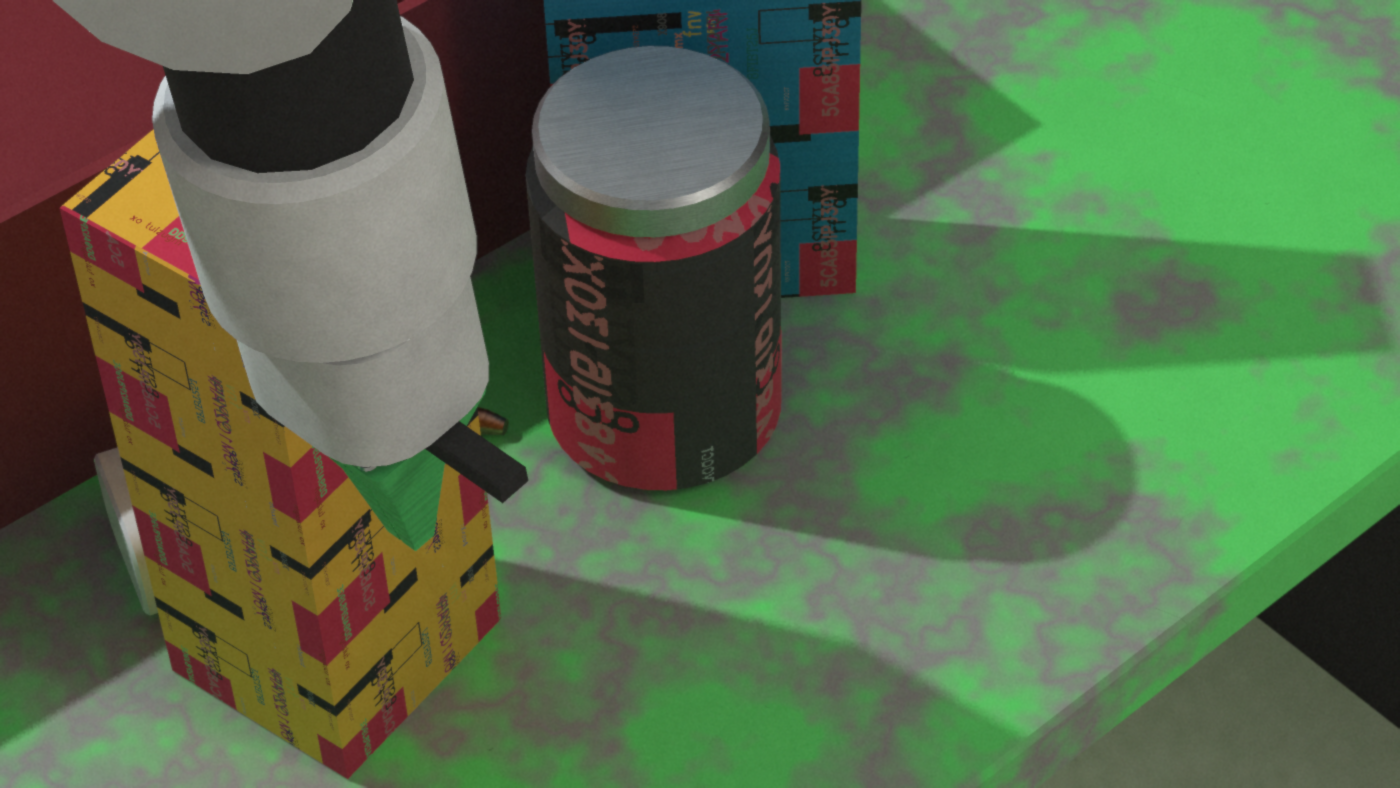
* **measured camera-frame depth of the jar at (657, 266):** 0.93 meters
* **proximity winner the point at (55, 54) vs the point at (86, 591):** the point at (86, 591)
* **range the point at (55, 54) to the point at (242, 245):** 0.52 meters
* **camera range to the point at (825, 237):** 1.04 meters
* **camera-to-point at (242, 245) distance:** 0.66 meters
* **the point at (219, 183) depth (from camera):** 0.65 meters
